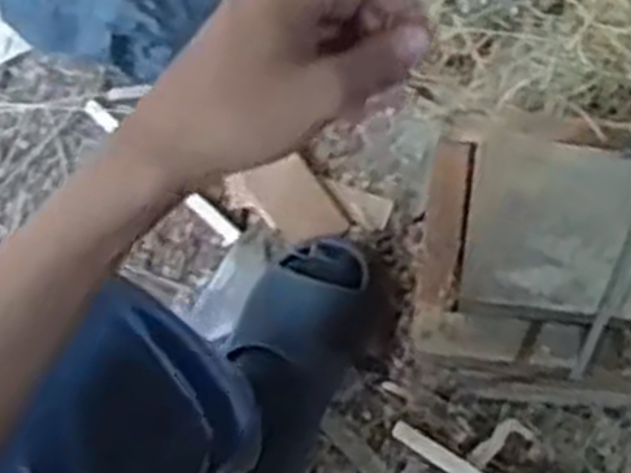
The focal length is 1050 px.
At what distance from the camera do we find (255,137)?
15.66 inches

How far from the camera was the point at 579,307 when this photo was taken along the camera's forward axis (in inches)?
28.10

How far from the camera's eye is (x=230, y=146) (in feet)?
1.30

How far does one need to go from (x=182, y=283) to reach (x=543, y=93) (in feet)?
1.22

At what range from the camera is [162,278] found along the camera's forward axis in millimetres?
997

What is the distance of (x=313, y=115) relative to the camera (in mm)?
402

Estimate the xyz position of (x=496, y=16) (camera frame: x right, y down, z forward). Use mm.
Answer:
(174, -211, 990)

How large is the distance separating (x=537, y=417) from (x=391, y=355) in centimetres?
13.8

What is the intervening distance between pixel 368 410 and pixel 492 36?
352 millimetres

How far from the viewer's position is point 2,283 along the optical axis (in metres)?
0.39

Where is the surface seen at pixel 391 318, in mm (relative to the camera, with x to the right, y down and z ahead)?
(68, 72, 933)

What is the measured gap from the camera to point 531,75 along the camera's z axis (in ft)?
2.94

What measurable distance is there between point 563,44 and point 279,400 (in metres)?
0.39

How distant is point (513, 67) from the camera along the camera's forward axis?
90.9 centimetres

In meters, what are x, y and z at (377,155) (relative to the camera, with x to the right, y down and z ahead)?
(0.058, -0.075, 0.974)

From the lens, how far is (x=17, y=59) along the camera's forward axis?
1065 mm

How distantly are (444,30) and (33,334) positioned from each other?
0.63 meters
